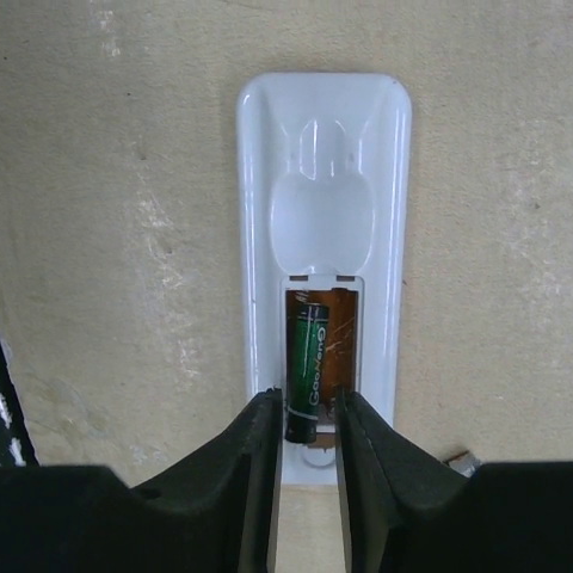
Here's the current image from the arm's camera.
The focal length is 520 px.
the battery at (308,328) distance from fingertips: 0.7 inches.
